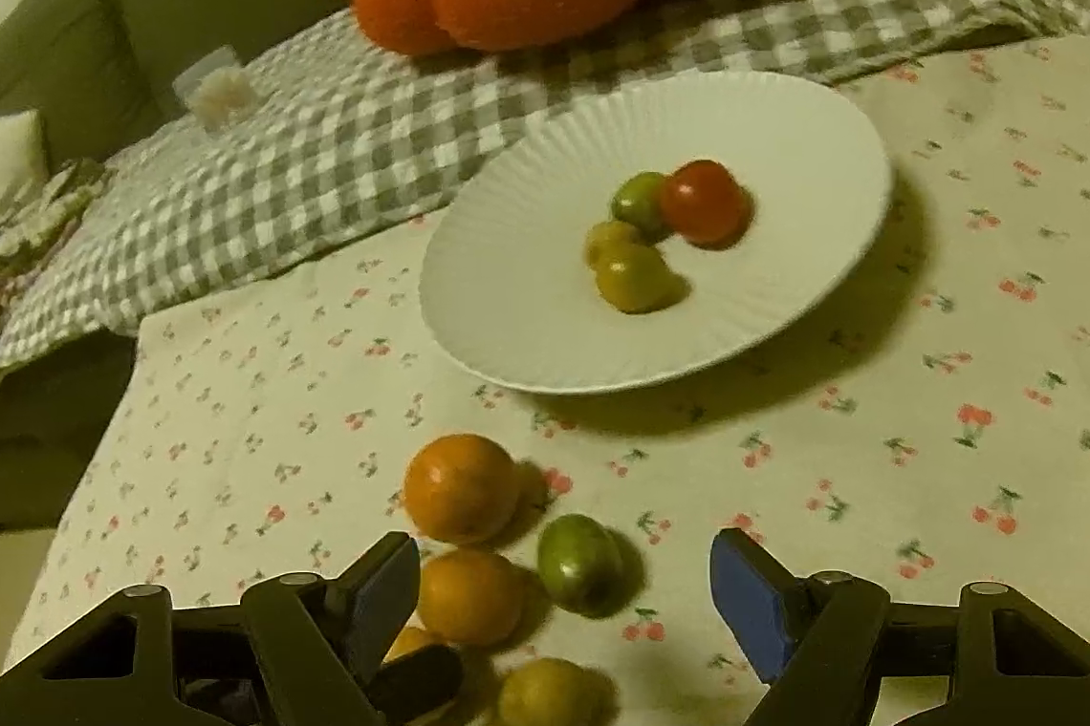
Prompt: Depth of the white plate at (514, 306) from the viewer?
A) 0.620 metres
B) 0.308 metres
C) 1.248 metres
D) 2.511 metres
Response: B

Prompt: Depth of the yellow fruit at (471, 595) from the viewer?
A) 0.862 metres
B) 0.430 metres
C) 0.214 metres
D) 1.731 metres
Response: C

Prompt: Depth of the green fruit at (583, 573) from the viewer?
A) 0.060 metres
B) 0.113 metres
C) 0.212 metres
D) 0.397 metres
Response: C

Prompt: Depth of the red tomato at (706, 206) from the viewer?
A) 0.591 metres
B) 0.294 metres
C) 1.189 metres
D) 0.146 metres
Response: B

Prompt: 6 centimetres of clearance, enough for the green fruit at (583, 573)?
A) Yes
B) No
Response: A

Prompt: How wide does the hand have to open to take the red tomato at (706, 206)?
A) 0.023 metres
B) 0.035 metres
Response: B

